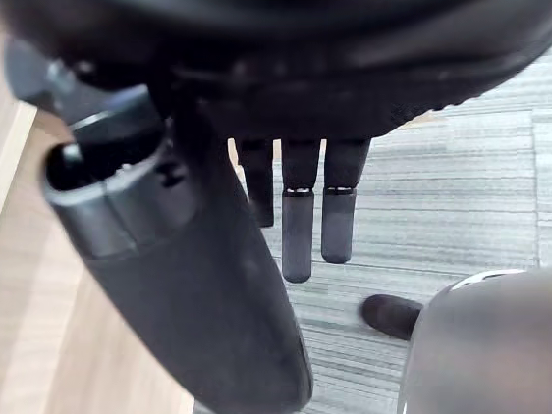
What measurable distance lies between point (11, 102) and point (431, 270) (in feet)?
2.182

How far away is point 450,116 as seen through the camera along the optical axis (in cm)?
61.4

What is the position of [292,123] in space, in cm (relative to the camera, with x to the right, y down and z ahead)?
(0.4, -1.9, 6.7)

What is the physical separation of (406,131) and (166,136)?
670 millimetres

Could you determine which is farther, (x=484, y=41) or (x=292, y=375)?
(x=292, y=375)

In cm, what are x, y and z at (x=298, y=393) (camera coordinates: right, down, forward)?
(0.7, 5.7, 8.9)

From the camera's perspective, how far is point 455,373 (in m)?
0.127

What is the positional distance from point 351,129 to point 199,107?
0.035 m

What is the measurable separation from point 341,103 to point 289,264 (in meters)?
0.097

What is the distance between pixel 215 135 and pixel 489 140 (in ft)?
2.201

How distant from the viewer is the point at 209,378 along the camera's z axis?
74mm

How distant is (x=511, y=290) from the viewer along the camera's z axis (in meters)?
0.138

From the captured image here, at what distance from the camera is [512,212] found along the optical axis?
0.529m

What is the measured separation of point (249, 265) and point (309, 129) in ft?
0.114

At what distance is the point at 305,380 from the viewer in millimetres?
93

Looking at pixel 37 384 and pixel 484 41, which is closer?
pixel 484 41

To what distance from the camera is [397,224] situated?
0.589 meters

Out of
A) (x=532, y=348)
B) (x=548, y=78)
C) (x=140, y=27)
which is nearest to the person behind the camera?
(x=140, y=27)

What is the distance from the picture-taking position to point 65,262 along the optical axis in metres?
0.709

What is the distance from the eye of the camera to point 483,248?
0.528 meters

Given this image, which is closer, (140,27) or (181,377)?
(140,27)

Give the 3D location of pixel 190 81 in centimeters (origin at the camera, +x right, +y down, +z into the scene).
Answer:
(-1.5, -2.2, 5.4)

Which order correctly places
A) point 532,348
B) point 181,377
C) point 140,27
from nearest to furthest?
point 140,27, point 181,377, point 532,348
